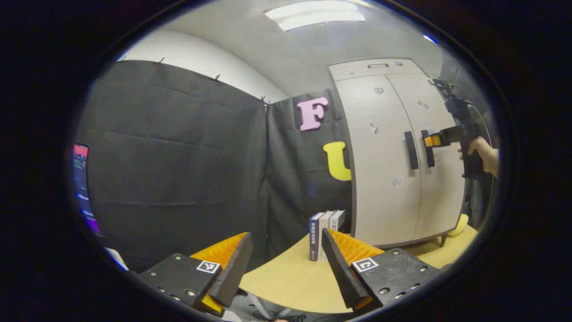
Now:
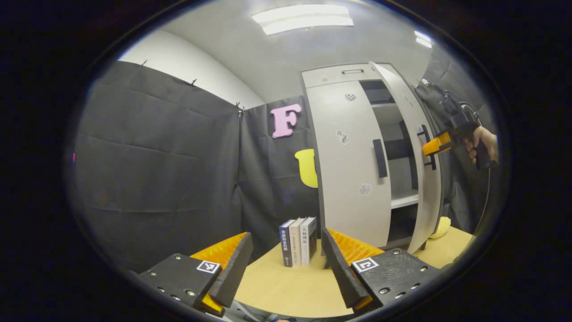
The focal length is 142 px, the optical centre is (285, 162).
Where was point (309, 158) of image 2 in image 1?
[338, 151]
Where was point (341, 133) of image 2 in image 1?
[373, 125]
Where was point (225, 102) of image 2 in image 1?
[250, 96]
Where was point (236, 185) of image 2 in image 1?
[263, 177]
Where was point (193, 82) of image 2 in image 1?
[217, 77]
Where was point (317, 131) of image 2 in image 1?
[349, 123]
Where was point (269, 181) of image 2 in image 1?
[297, 174]
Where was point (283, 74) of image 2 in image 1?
[305, 68]
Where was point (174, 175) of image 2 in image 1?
[201, 168]
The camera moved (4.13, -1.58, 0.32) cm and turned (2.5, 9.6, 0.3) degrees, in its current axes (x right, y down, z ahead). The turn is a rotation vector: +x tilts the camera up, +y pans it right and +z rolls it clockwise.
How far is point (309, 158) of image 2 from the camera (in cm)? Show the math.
Match in image 1: (338, 151)
Lens distortion: small
Without the rotation = (338, 151) rotated by (-2.5, -9.6, -0.3) degrees = (312, 157)
Shift in x = 312 - 309 = 3 px, too small to triangulate
Depth by eye ~ 115.1 cm
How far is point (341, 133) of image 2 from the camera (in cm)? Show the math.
Match in image 1: (373, 125)
Lens distortion: too large to triangulate
Depth by eye ~ 52.0 cm
